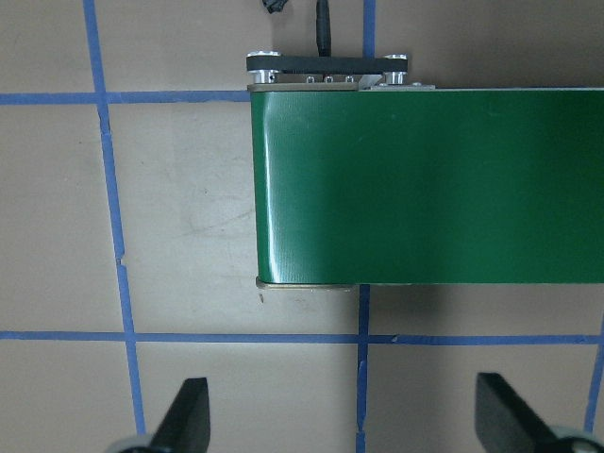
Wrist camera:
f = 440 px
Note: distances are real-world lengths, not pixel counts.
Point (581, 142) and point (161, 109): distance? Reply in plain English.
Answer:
It comes to 13.5 in.
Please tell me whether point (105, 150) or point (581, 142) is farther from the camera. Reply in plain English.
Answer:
Point (105, 150) is the farther one.
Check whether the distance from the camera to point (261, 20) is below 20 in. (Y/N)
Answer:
Y
